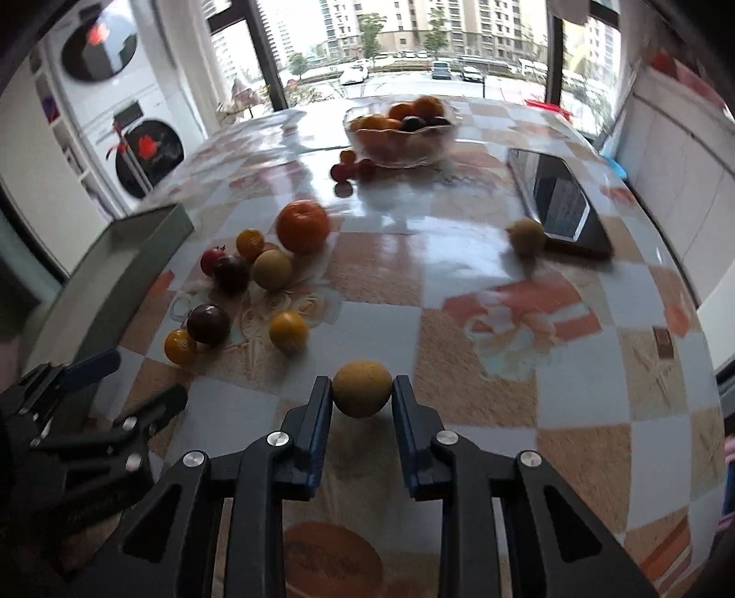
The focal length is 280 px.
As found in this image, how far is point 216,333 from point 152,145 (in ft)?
5.334

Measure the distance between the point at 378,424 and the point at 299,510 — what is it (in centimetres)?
5.7

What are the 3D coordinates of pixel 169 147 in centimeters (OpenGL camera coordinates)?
(-108.9, 95.6, -113.3)

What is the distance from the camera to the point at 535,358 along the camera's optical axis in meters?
0.127

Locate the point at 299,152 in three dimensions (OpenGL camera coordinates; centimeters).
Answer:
(-7.8, 20.9, -31.8)

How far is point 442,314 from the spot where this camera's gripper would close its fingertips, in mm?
62

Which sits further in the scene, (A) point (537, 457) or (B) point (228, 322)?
(B) point (228, 322)

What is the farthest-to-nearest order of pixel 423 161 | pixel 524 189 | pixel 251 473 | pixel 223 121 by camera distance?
pixel 223 121 → pixel 423 161 → pixel 524 189 → pixel 251 473

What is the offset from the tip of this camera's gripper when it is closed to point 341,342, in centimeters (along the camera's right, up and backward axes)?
(-1.1, 2.1, -2.4)

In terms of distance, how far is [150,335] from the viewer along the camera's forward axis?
7.24 inches

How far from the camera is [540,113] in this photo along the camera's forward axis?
0.330 metres

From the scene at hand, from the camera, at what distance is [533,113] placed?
13.02 inches

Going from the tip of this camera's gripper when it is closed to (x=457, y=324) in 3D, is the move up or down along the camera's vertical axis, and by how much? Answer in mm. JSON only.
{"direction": "up", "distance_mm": 31}

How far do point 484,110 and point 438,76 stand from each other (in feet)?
10.490

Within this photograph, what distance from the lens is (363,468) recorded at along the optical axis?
114mm

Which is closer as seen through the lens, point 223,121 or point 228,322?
point 228,322

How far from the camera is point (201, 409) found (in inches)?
5.58

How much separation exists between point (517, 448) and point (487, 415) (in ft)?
0.075

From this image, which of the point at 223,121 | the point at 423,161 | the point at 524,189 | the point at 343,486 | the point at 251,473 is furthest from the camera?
the point at 223,121

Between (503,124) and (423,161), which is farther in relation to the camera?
(503,124)

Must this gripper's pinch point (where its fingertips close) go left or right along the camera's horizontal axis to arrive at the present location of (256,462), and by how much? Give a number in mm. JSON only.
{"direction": "left", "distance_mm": 29}

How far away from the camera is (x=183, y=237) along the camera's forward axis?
0.247 m

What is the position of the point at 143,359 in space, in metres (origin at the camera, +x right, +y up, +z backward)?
(-0.168, -0.035, -0.171)

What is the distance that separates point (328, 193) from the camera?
0.243 metres

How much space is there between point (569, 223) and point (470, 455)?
0.199 m

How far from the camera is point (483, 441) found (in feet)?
0.364

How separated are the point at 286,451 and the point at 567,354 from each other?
0.146 metres
